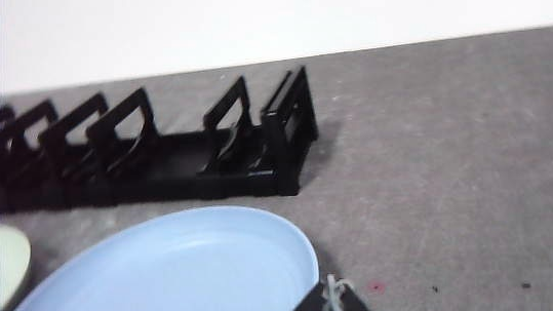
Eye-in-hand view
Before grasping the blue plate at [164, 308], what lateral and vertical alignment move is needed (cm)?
11.6 left, then 10.9 down

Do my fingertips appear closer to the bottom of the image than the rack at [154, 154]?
Yes

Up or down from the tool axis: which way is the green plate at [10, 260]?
down

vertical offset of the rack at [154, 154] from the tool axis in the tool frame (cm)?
6.3 down

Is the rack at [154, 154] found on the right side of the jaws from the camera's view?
No

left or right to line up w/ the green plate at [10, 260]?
left

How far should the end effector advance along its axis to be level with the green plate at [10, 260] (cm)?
21.6

